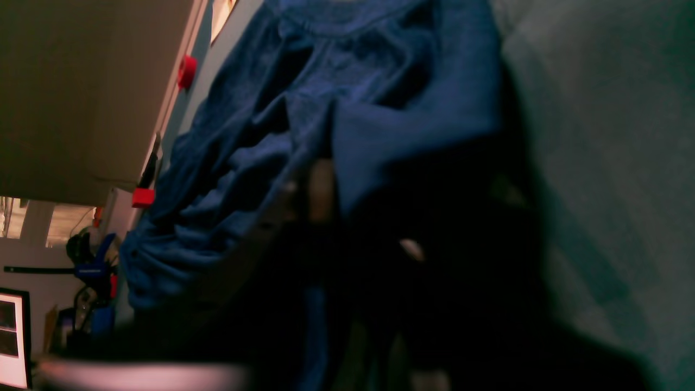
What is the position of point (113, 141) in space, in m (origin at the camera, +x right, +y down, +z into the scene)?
(-0.527, -0.122, 0.660)

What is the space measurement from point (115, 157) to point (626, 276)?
2.857ft

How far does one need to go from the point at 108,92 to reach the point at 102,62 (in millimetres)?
59

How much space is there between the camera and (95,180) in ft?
2.31

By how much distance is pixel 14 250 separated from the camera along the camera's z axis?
72.1 centimetres

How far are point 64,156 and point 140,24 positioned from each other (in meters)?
0.35

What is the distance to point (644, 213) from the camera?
63 millimetres

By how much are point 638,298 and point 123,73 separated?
774 mm

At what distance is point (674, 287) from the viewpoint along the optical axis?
0.06 metres

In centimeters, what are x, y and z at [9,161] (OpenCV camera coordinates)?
(-72.7, -7.5, 62.3)

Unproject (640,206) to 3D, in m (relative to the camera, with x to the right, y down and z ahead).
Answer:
(0.063, 0.002, 0.064)

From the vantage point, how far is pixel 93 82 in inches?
22.77

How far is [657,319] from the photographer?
60 millimetres

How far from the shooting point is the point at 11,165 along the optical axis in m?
0.63

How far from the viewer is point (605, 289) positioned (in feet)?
0.21

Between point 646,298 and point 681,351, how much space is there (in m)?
0.01

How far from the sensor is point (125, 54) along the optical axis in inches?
22.15

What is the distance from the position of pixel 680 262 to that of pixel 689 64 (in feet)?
0.13
